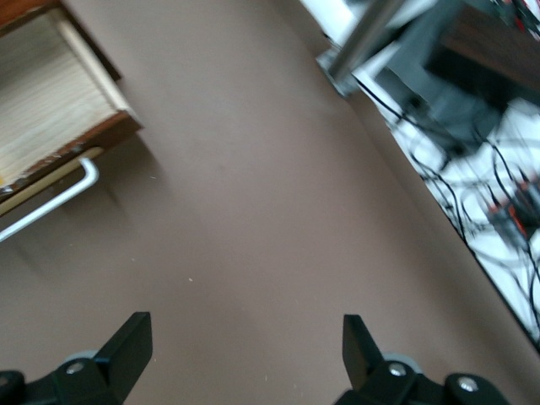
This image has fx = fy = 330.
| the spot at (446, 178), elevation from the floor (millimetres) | 90 |
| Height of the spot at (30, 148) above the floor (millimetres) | 122 |
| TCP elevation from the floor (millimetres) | 413 |
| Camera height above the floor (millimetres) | 580 |
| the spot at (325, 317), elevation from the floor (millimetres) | 0 |
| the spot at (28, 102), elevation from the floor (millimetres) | 124 |
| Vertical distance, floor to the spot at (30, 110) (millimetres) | 123 |
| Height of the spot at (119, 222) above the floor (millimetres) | 0 |
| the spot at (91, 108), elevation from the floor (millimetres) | 122 |
